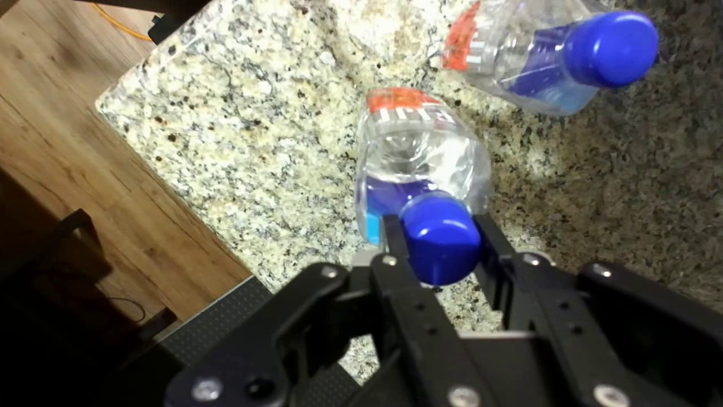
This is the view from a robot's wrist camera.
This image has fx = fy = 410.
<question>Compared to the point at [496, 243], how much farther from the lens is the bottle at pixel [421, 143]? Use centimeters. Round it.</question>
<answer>5</answer>
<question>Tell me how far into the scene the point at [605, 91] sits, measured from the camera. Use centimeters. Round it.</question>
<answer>36</answer>
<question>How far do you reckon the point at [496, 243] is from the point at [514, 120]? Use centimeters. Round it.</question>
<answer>25</answer>
